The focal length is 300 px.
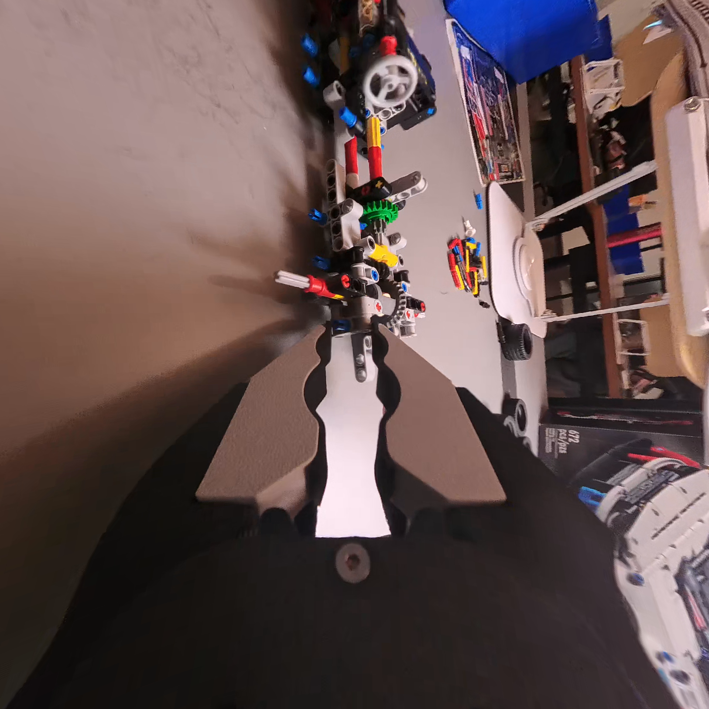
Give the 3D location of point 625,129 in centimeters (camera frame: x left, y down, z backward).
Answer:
(-149.9, -124.5, -164.6)

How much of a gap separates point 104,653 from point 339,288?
0.12m

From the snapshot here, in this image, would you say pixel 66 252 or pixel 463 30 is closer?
pixel 66 252

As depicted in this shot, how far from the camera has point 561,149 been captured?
4.748 ft

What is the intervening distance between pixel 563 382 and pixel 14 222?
2.20 metres

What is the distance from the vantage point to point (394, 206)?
0.16 m

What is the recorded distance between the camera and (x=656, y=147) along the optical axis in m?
0.29

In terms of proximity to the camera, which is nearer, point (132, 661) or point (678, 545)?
point (132, 661)

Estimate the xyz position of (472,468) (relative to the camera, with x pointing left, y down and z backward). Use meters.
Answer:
(-0.027, 0.027, -0.069)

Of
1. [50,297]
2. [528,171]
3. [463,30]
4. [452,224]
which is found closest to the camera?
[50,297]

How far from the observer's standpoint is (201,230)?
0.12 metres

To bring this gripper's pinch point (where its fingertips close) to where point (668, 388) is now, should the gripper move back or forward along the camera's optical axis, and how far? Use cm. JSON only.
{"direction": "forward", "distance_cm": 116.3}

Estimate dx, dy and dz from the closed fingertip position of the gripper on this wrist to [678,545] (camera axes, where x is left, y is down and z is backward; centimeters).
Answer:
(-32.7, 20.7, -14.7)

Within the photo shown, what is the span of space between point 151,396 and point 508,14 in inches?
19.91

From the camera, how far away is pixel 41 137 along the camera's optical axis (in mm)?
91

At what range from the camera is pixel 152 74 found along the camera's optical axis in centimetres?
11.3

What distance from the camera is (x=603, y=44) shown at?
1544mm

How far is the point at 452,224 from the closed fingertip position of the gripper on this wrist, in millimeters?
195

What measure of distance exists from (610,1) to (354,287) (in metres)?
5.38

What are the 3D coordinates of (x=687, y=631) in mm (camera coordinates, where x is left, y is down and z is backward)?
(-309, 257, -276)

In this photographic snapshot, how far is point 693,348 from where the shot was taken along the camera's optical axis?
0.909 feet

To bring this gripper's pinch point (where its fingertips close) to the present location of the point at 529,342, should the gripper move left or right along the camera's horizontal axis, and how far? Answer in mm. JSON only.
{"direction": "right", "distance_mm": 212}

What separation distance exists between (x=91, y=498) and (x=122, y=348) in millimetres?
48

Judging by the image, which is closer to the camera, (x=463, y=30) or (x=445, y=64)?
(x=445, y=64)

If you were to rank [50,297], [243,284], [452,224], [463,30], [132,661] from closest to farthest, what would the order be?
[132,661]
[50,297]
[243,284]
[452,224]
[463,30]

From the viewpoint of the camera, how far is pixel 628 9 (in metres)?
3.10

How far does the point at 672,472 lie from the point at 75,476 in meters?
0.50
